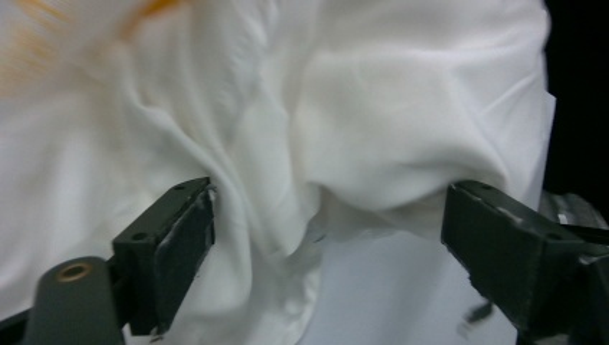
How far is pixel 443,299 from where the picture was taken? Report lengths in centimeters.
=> 17.6 centimeters.
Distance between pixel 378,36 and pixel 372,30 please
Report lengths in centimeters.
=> 0.2 centimeters.
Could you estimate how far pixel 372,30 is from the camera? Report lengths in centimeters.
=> 8.7 centimeters.
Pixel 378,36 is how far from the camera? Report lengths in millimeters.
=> 87 millimeters.
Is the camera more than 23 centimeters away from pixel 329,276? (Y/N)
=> N.
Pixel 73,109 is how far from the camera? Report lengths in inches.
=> 4.0 inches.
